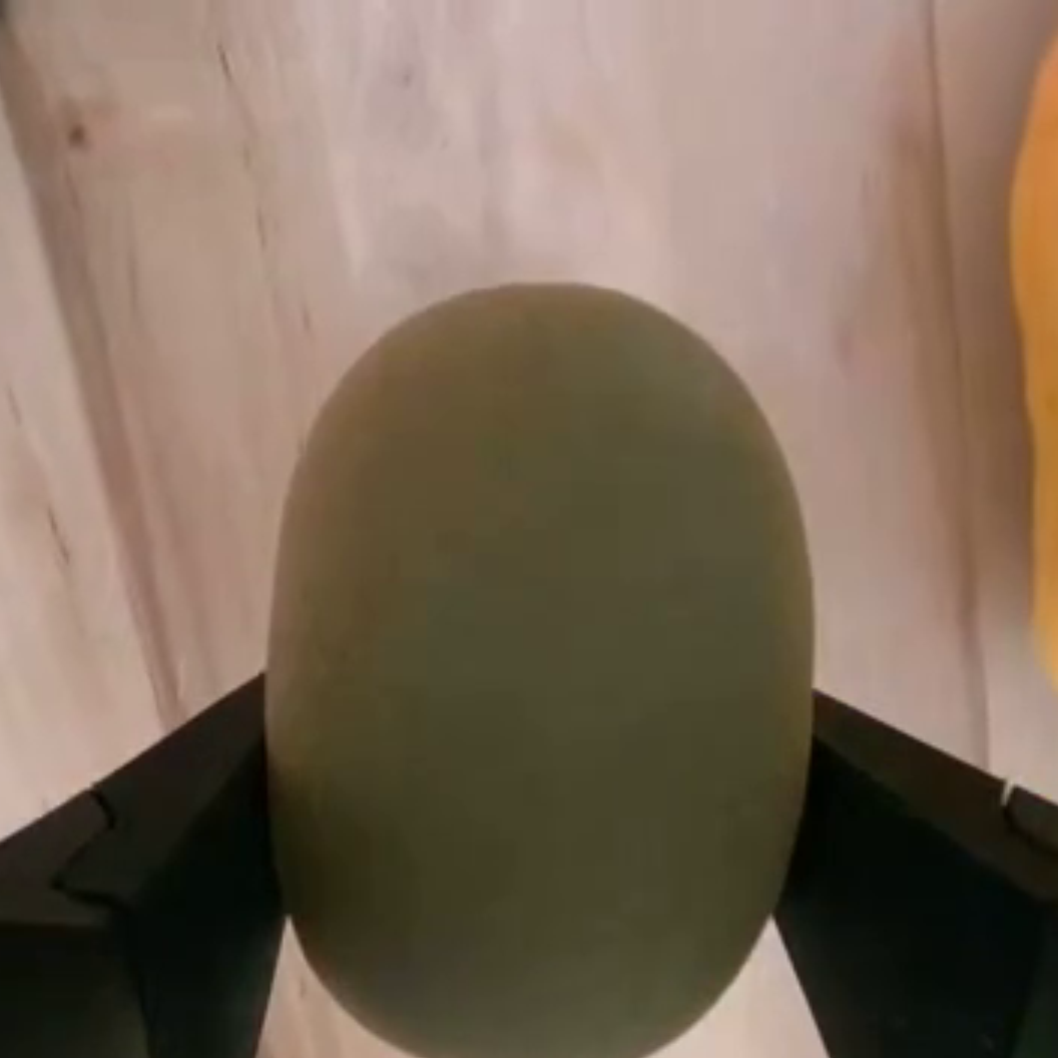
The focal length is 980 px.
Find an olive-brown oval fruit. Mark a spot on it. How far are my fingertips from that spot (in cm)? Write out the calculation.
Where the fingertips would meet: pixel (525, 720), depth: about 11.0 cm
Olive-brown oval fruit: pixel (542, 644), depth: about 7.4 cm
Ahead = object depth - fingertip depth = 7.4 - 11.0 = -3.6 cm
Right of the fingertips: about -0.2 cm
Down from the fingertips: about -1.2 cm
Straight-line distance = sqrt(ahead^2 + right^2 + down^2) = sqrt((-3.6)^2 + (-0.2)^2 + (-1.2)^2) = 3.8 cm
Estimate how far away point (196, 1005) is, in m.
0.072
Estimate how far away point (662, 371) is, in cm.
7.9
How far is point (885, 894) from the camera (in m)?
0.075
